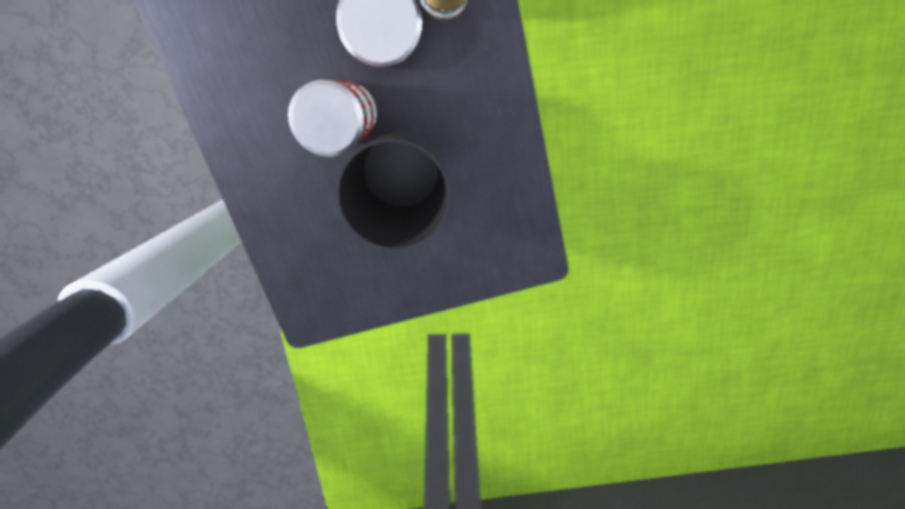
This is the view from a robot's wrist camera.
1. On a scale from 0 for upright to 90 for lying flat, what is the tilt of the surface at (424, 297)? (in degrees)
90
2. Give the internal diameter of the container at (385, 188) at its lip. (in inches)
3.9
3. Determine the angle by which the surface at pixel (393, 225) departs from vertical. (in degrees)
3
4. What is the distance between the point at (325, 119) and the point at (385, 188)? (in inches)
5.9
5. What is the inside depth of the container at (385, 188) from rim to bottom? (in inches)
5.4
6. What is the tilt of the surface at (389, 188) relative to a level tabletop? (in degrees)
0
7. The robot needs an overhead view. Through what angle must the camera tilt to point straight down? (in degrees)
20
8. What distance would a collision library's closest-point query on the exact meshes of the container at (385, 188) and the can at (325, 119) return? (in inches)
0.2
